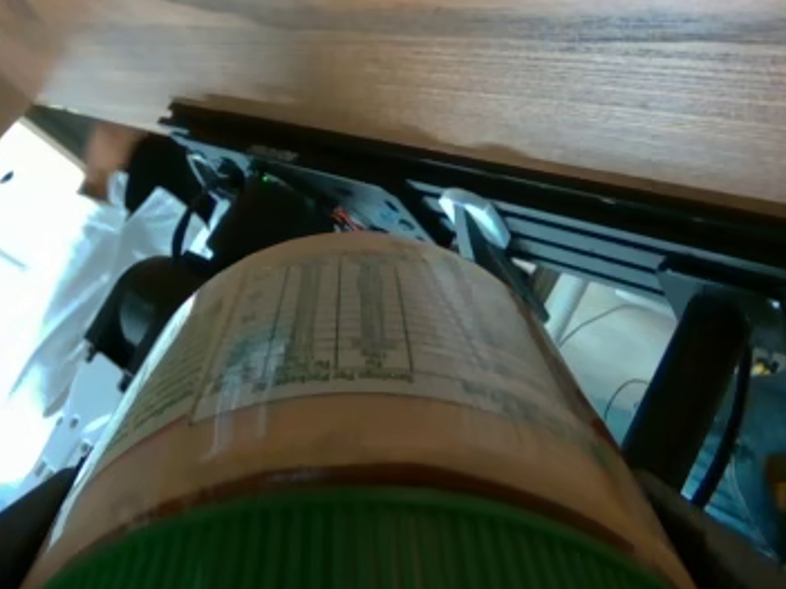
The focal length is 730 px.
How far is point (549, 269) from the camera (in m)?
0.379
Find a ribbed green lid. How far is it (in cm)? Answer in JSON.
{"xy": [352, 563], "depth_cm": 5.6}
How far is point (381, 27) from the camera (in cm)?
28.4
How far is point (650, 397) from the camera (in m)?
0.270
